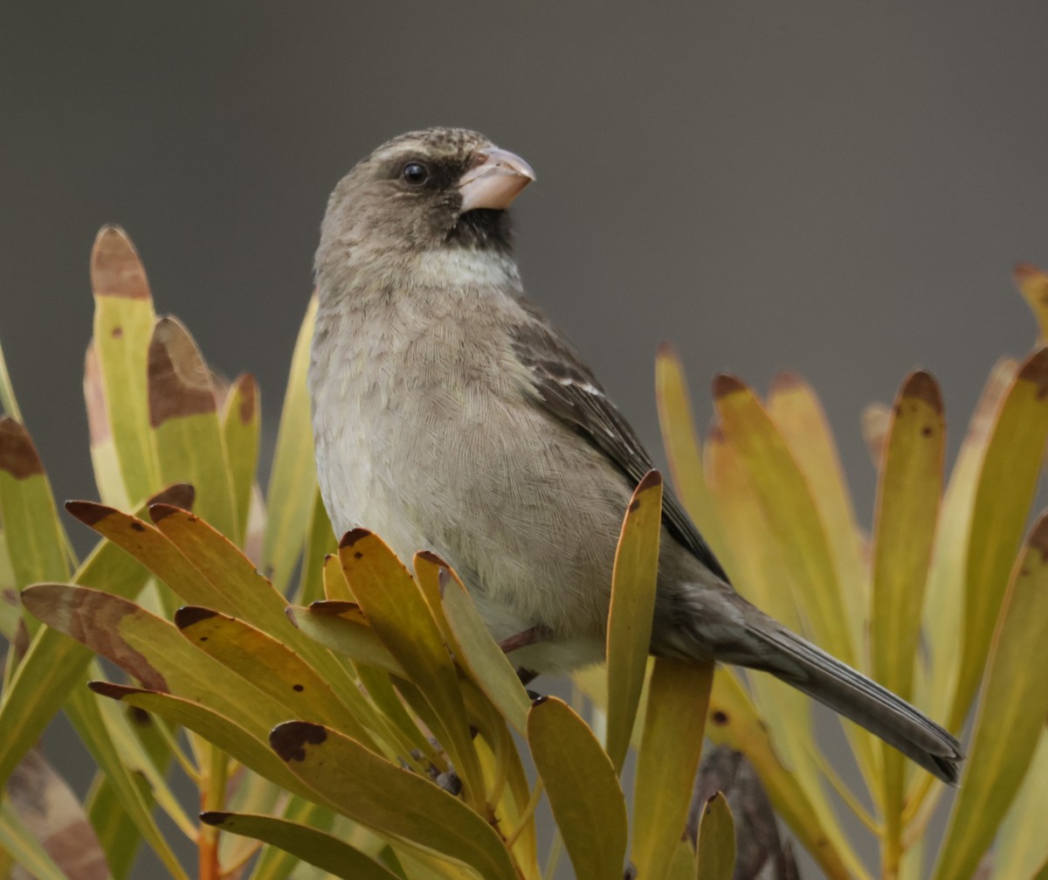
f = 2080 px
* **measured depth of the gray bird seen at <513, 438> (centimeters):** 36.2
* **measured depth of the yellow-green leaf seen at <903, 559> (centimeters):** 30.6
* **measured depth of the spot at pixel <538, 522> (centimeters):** 35.4
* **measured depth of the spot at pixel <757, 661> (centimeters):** 34.4
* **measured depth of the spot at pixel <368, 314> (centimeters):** 38.8
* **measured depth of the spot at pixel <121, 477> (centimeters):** 30.3
